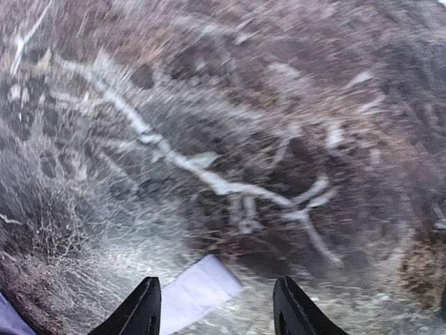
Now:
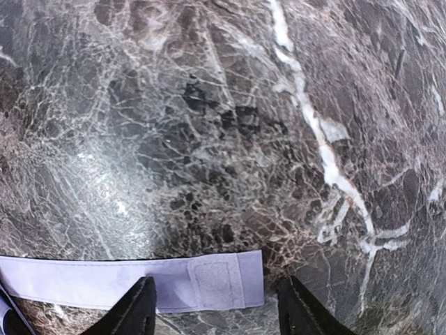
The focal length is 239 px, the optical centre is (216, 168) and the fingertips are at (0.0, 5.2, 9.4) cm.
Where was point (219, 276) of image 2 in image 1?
[198, 282]
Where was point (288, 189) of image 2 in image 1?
[200, 213]
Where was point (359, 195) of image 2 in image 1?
[255, 187]
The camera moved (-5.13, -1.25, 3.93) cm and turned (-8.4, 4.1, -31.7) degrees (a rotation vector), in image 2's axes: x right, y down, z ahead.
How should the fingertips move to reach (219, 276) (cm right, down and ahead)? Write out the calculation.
In image 1: (198, 282)
Lens distortion: too large to triangulate
Depth by eye ≈ 9.4 cm
Right of the camera ≈ 0.1 cm
Down from the camera ≈ 4.5 cm
Offset = (right, down, depth) - fingertips = (0.1, 4.5, 9.4) - (0.0, 5.2, 9.4) = (0.1, -0.7, 0.0) cm
Between the fingers? yes
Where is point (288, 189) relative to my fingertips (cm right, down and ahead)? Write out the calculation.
In image 1: (200, 213)
Lens distortion: small
Corrected for the turn = (200, 213) rotated by (8.4, -4.1, 31.7) degrees = (172, 160)
Disparity in x = 172 - 288 = -116 px
Pixels from centre = 172 - 216 = -44 px
Depth = (focal length * move right - pixels from centre * move ahead) / disparity = (239 * (-5.13) - (-44) * 3.93) / (-116) = (-1226.07 - (-172.92)) / (-116) = -1053.15 / (-116) = 9.1 cm
Right of the camera = (x - centre x) * depth / focal length = (288 - 216) * 9.1 / 239 = 2.7 cm
Down from the camera = (y - centre y) * depth / focal length = (189 - 168) * 9.1 / 239 = 0.8 cm
Offset = (right, down, depth) - fingertips = (2.7, 0.8, 9.1) - (0.0, 5.2, 9.4) = (2.7, -4.4, -0.3) cm
Between the fingers? no
